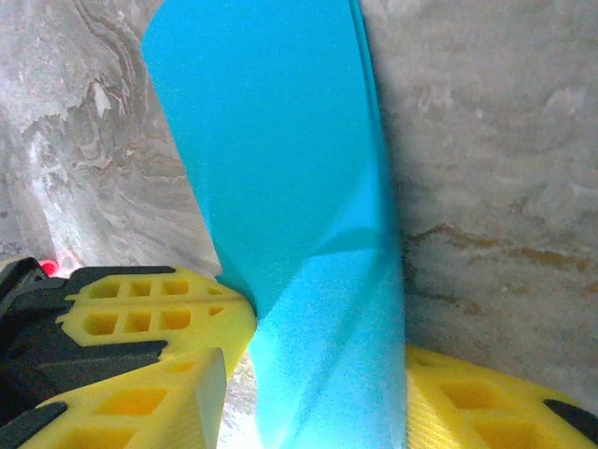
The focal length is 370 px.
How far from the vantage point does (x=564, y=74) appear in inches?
2.34

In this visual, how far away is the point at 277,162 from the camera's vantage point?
4.34 inches

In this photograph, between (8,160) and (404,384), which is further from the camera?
(8,160)

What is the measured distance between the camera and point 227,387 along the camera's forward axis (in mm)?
187

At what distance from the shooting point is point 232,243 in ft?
0.46

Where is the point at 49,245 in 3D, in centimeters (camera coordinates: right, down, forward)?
(-30.4, 2.5, 43.8)

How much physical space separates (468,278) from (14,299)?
0.15 meters

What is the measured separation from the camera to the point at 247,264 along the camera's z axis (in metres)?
0.14

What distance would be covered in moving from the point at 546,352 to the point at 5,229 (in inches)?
29.62

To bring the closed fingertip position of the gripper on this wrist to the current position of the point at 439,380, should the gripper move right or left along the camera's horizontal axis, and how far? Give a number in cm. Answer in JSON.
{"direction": "right", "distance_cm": 2.6}

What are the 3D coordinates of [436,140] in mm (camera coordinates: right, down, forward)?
(29, -18, 77)

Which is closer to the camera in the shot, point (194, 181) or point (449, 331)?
point (449, 331)

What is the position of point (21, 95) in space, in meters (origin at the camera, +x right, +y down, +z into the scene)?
(-0.255, -0.118, 0.330)

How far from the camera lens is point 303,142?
3.98 inches

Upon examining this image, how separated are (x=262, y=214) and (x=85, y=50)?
6.18 inches

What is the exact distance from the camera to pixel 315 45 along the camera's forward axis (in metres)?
0.09

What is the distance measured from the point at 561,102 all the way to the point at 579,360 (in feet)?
0.16

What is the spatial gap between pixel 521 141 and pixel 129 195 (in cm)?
19.9

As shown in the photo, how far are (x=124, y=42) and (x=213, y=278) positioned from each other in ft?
0.37

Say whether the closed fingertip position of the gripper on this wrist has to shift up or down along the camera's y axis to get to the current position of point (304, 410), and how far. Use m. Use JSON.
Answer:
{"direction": "down", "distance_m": 0.032}

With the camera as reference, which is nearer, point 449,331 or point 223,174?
point 449,331

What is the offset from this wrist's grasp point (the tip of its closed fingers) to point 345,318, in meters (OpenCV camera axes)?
(0.012, -0.009, 0.012)

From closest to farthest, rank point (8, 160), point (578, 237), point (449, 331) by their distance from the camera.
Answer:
point (578, 237) < point (449, 331) < point (8, 160)

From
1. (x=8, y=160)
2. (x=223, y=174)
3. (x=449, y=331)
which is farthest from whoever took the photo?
(x=8, y=160)

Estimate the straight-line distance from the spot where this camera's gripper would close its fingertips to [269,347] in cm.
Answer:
5.0

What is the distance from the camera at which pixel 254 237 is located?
12.9 cm

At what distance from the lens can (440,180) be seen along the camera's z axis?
79 mm
